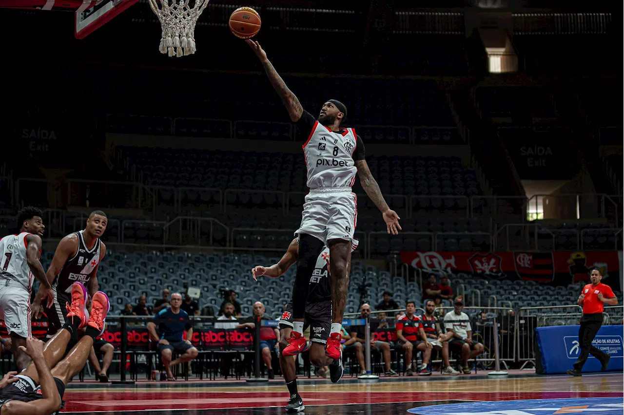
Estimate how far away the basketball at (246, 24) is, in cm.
614.8
